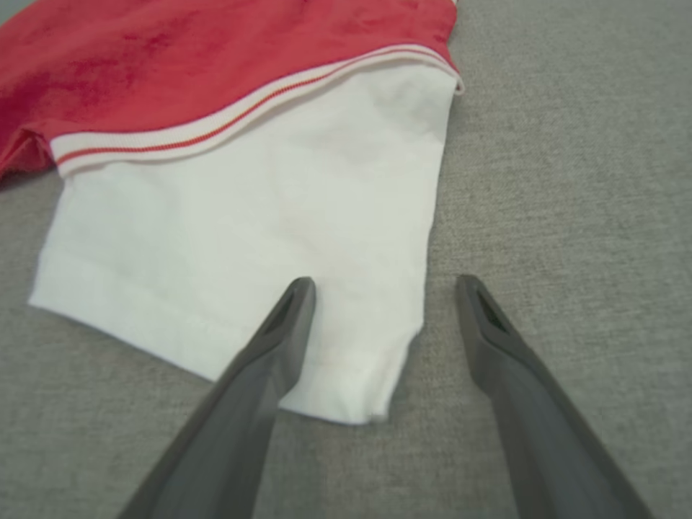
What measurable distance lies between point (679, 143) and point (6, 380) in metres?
0.23

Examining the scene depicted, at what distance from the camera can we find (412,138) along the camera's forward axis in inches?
4.87

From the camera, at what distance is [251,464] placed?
0.07 meters

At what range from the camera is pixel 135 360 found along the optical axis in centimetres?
10.6

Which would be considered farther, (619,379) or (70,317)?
(70,317)

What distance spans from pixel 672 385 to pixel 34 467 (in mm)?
163

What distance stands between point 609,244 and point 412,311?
61mm

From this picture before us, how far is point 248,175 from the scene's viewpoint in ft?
0.42

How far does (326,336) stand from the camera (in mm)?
97

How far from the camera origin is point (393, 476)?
80 millimetres

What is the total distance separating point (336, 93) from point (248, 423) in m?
0.11

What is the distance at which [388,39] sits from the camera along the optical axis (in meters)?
0.15

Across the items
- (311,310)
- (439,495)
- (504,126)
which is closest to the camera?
(439,495)

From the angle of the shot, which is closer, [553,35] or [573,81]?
[573,81]

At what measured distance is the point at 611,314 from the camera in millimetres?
88

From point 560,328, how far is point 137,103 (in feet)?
0.59

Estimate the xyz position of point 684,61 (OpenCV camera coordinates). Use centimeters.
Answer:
(14.3, -8.4, 13.5)

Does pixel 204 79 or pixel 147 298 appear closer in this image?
pixel 147 298

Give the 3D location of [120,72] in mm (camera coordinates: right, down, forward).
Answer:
(-100, -83, 162)

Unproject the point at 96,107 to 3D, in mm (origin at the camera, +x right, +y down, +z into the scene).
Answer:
(-108, -66, 158)

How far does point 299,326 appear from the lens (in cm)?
9.0

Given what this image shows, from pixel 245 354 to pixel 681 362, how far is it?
104mm

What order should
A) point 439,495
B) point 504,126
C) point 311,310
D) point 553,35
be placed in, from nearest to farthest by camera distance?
point 439,495
point 311,310
point 504,126
point 553,35
